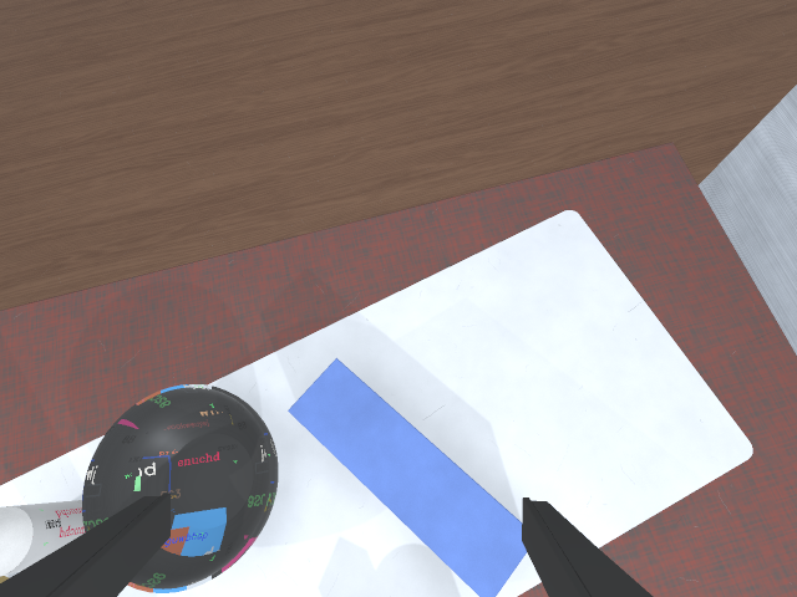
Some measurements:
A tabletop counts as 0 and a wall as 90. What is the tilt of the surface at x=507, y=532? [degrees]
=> 0
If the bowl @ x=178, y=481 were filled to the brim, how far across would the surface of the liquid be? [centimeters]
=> 14.8
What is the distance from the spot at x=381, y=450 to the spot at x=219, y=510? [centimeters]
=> 16.3
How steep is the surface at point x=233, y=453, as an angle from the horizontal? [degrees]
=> 0
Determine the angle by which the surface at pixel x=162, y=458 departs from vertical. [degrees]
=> 51
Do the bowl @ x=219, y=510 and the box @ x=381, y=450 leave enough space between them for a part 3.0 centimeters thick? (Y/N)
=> N
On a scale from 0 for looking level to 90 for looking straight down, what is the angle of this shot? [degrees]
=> 70
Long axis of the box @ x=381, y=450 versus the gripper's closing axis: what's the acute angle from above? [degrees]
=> 40
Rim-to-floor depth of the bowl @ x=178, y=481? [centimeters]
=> 5.6
